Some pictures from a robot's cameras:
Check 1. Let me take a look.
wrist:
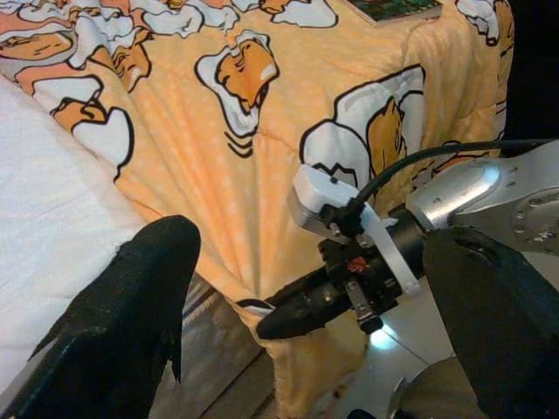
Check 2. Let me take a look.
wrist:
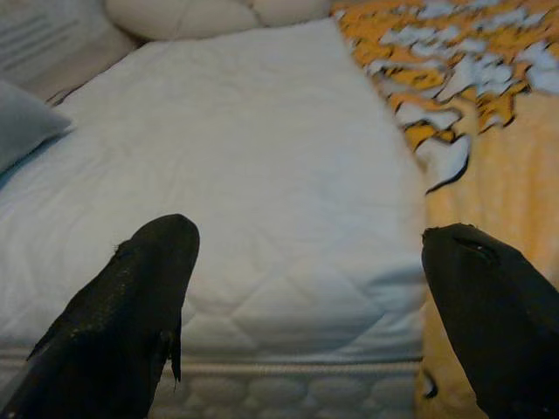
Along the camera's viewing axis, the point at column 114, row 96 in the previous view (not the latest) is 42 centimetres out.
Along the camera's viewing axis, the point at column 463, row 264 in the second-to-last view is 8 centimetres out.
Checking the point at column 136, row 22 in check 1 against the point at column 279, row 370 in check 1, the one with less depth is the point at column 279, row 370 in check 1.
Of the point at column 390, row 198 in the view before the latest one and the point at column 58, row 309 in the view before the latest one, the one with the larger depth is the point at column 390, row 198 in the view before the latest one.
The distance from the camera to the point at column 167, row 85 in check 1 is 47 centimetres.
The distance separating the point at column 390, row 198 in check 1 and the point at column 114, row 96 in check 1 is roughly 43 centimetres.
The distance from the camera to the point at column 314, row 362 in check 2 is 37 centimetres.
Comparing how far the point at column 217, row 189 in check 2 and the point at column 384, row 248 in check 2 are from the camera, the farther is the point at column 217, row 189 in check 2.
